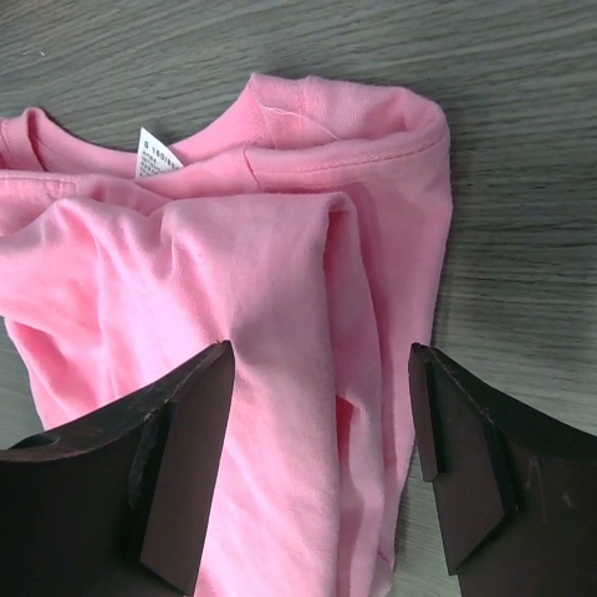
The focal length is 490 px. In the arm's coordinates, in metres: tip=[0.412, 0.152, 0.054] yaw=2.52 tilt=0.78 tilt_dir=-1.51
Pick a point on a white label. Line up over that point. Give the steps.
White label: pixel (156, 158)
Where the gripper would land: (321, 356)
Error right in the picture ≈ -0.100 m
Error up in the picture ≈ 0.057 m
Picture right, in the arm's axes = (cos(yaw), sin(yaw)) = (cos(2.52), sin(2.52)) = (-0.813, 0.582)
Picture up, in the arm's axes = (-sin(yaw), cos(yaw)) = (-0.582, -0.813)
Move = error right × picture right + error up × picture up = -0.100 × (-0.813, 0.582) + 0.057 × (-0.582, -0.813) = (0.048, -0.105) m
Goal = tip + move = (0.412, 0.152) + (0.048, -0.105) = (0.460, 0.047) m
Distance to move = √(0.048² + (-0.105)²) = 0.115 m
Lined up already (within 0.02 m)? 0.115 ≥ 0.02, so no
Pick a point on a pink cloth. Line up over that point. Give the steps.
Pink cloth: pixel (294, 239)
Where the gripper would land: (321, 356)
Error right in the picture ≈ -0.007 m
Error up in the picture ≈ 0.036 m
Picture right, in the arm's axes = (cos(yaw), sin(yaw)) = (cos(2.52), sin(2.52)) = (-0.813, 0.582)
Picture up, in the arm's axes = (-sin(yaw), cos(yaw)) = (-0.582, -0.813)
Move = error right × picture right + error up × picture up = -0.007 × (-0.813, 0.582) + 0.036 × (-0.582, -0.813) = (-0.015, -0.033) m
Goal = tip + move = (0.412, 0.152) + (-0.015, -0.033) = (0.397, 0.119) m
Distance to move = √((-0.015)² + (-0.033)²) = 0.036 m
Lined up already (within 0.02 m)? 0.036 ≥ 0.02, so no
